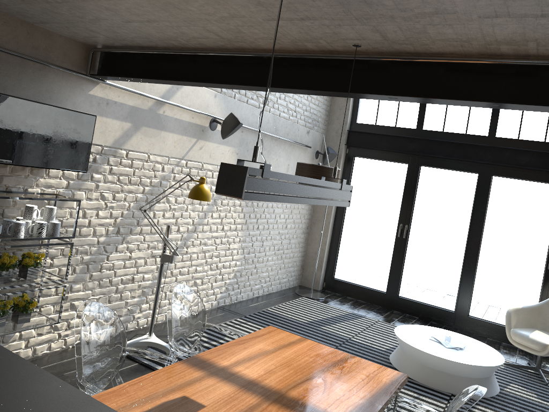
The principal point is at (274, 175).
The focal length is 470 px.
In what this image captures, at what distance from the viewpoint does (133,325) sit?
181 inches

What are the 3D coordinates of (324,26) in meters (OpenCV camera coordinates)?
(0.24, -0.72, 2.29)

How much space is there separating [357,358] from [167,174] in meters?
2.66

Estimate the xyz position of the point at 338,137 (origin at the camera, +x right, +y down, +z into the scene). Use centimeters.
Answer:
(103, -61, 773)

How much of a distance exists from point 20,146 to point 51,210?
0.63 m

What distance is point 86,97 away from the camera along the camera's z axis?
12.3ft

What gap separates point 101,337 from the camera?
7.74 feet

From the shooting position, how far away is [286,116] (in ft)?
21.6

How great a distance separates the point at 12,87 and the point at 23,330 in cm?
166

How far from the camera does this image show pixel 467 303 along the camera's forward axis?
22.0ft

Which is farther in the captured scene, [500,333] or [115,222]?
[500,333]

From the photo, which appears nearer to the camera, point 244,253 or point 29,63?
point 29,63

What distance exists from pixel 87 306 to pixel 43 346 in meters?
1.83

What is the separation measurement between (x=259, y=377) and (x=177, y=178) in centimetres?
282

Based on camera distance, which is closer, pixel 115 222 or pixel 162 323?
pixel 115 222

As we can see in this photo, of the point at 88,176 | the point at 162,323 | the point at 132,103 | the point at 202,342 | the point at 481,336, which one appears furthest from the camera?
the point at 481,336

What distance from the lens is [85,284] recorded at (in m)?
4.04

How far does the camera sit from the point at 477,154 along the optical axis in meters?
6.76

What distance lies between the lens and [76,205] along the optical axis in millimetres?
3839

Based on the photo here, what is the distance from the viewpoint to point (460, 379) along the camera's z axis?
4454mm

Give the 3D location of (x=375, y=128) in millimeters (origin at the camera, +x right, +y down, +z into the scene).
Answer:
(1601, -743, 7559)

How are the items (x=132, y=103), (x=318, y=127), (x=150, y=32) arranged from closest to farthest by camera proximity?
(x=150, y=32) → (x=132, y=103) → (x=318, y=127)

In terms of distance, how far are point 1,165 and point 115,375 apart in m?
1.73
